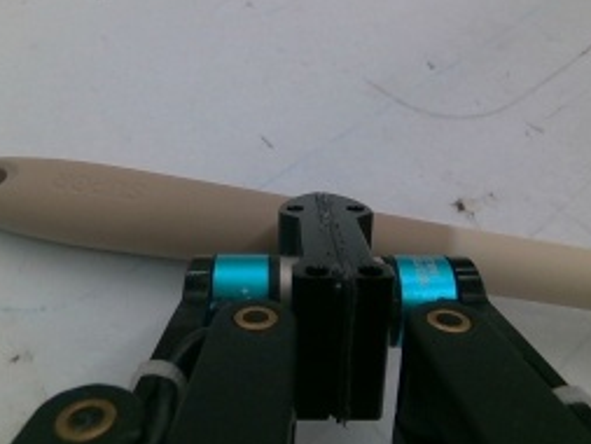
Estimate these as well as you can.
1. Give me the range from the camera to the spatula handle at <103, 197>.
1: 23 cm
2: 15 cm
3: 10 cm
3
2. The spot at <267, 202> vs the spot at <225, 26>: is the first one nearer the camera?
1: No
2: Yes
2
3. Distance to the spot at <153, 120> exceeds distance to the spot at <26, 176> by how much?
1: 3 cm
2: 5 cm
2
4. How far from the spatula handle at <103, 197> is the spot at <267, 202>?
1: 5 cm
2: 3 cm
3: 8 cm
2
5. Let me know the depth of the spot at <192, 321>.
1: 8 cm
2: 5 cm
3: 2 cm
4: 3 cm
1
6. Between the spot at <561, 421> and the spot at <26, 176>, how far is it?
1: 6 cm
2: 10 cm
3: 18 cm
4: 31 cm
2
